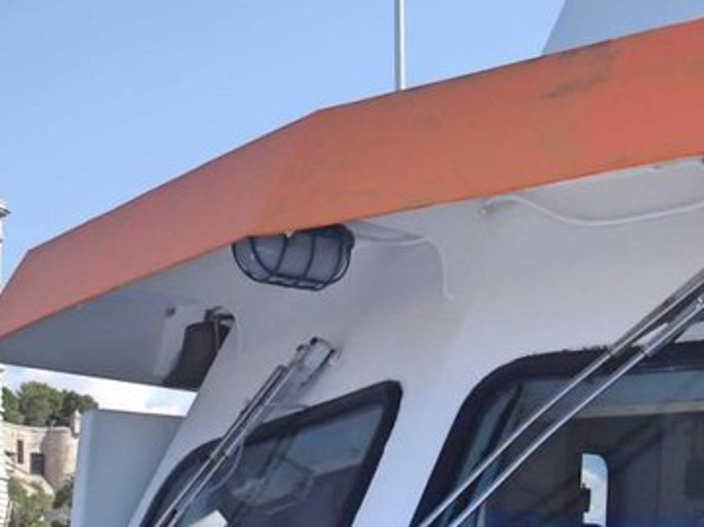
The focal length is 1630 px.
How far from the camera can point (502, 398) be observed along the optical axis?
227cm

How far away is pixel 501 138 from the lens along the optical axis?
76.2 inches

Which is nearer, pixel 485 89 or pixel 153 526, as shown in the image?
pixel 485 89

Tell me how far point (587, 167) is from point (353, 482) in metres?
0.76

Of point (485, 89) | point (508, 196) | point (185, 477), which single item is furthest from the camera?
point (185, 477)

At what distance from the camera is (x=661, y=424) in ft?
7.02

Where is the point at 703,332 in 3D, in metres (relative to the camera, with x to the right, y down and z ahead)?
(0.45, 0.09, 2.10)

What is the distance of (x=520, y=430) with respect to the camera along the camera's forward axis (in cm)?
214

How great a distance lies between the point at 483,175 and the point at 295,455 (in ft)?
2.89

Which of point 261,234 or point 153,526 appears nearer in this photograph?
point 261,234

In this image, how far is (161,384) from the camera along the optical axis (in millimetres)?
3617

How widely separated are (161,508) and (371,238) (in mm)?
860

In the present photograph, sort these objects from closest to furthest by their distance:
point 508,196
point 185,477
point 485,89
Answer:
1. point 485,89
2. point 508,196
3. point 185,477

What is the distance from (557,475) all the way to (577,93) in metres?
0.60

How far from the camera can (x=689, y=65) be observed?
71.0 inches

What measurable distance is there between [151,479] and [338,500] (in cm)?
92

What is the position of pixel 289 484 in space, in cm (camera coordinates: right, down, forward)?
(-10, 36, 263)

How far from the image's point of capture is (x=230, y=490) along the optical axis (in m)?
2.74

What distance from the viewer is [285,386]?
2709 millimetres

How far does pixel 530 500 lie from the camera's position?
2.25 meters

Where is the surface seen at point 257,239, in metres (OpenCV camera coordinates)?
(-0.13, -0.03, 2.30)

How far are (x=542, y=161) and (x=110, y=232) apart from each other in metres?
0.96
